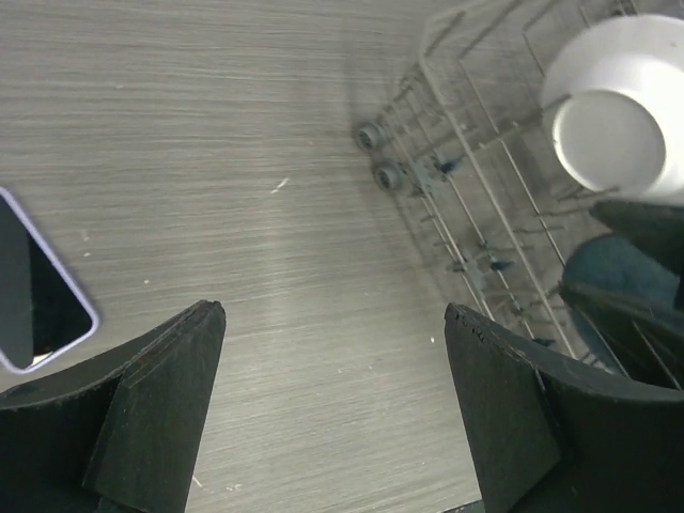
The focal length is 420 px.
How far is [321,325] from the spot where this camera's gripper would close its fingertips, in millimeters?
292

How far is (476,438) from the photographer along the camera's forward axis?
4.59 inches

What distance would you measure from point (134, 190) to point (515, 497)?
0.40 m

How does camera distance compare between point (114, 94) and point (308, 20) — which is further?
point (308, 20)

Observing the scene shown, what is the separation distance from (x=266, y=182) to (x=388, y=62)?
0.680 ft

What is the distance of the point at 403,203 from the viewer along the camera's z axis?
47.8 centimetres

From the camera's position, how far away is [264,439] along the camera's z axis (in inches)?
16.11

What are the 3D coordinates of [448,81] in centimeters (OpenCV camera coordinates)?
(12.9, -21.6, 51.0)

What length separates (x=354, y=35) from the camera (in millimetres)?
476

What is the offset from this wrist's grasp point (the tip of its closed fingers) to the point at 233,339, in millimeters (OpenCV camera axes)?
(-103, 60, 258)

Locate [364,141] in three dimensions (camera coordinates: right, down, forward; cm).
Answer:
(2.4, -12.7, 45.4)

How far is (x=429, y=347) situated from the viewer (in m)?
0.47

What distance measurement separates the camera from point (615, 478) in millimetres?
62

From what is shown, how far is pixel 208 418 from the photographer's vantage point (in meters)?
0.40

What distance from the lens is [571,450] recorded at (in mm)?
70

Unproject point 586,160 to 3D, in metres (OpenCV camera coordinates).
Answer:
(0.255, -0.103, 0.437)

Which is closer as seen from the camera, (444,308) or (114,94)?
(114,94)

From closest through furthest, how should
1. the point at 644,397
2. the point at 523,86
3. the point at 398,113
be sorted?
the point at 644,397
the point at 398,113
the point at 523,86

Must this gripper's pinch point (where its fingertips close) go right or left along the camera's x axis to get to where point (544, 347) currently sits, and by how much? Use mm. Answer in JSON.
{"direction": "right", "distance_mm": 51}

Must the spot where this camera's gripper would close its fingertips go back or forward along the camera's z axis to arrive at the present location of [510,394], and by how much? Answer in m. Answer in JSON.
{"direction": "back", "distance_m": 0.056}

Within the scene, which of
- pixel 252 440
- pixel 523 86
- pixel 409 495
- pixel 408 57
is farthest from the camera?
pixel 523 86

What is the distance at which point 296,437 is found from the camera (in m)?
0.42

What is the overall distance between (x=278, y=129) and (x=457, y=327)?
35.8 cm

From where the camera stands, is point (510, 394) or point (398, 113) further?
point (398, 113)

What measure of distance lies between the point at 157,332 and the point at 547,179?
21.71 inches

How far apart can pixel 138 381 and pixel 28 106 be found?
40.3 centimetres

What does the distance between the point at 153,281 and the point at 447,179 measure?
1.036 ft
